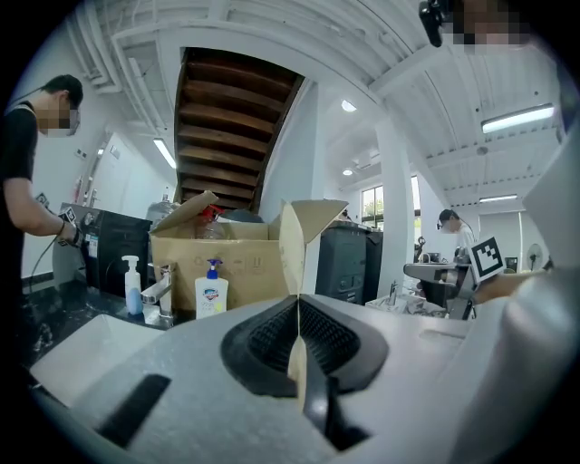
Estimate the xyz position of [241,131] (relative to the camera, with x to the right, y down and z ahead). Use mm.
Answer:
(-645, -1214, 1412)

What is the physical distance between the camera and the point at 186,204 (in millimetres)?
348

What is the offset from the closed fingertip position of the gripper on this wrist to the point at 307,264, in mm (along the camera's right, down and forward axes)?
(74, 148, 683)

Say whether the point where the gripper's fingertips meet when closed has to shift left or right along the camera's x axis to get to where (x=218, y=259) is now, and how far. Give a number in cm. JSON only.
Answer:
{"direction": "left", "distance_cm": 22.0}

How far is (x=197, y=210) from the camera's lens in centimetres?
54.9

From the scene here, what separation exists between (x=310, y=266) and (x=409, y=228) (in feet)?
3.071

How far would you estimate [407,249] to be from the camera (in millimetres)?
950

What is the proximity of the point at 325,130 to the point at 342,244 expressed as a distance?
89.3 cm

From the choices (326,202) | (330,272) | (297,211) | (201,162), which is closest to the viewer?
(326,202)

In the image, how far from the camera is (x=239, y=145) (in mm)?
1472

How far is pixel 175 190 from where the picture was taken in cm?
182.1

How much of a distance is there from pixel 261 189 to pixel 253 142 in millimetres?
750

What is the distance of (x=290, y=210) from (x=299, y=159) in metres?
1.102

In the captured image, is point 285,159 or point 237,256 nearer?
point 237,256

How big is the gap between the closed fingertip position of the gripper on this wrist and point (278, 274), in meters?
0.372

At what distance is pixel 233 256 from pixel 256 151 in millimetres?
1664

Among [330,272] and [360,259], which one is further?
[360,259]

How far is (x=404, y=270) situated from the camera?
23.6 centimetres

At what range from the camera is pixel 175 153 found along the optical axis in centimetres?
131.1

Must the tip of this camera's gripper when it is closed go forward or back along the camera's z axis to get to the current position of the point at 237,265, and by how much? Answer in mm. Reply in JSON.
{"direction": "forward", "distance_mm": 296}

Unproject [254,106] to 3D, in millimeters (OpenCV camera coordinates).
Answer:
(-437, -1365, 1169)

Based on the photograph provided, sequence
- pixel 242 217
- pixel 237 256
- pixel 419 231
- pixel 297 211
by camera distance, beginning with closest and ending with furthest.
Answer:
pixel 237 256, pixel 297 211, pixel 242 217, pixel 419 231

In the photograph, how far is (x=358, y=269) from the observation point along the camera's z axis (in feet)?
3.593

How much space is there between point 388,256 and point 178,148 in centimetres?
270.5

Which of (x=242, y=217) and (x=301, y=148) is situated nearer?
(x=301, y=148)

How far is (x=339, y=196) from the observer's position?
16.939ft

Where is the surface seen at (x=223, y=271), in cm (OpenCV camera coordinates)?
(-22.1, 12.9, 39.2)
